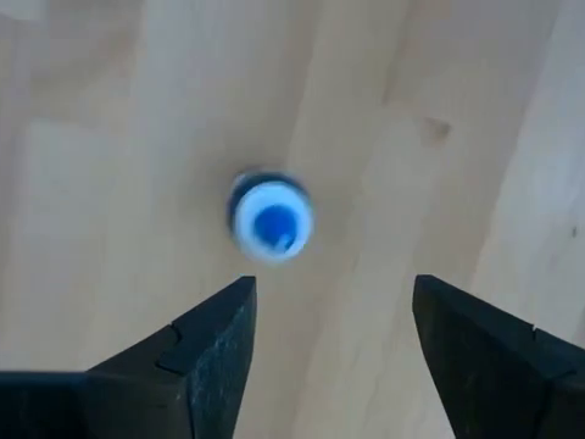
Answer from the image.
How far off is pixel <475, 265> from whoever took this picture? (Unit: millimetres) Reply in plain English. Estimated at 275 mm.
How far off is pixel <570, 306> from whoever took this picture? (Unit: millimetres) Reply in plain English. Estimated at 296 mm.
How far off is pixel <85, 124> from whoever took this picture? (Unit: millimetres) Reply in plain English. Estimated at 222 mm.
How far off is pixel <43, 389> from whoever took this picture? (Unit: millimetres) Reply in plain English. Estimated at 35 mm.
How far off is pixel <490, 184> from whoever took this picture? (Unit: millimetres) Reply in plain English. Estimated at 258 mm.
How far off is pixel <501, 232> from whoever took this picture? (Unit: millimetres) Reply in plain English. Estimated at 270 mm.
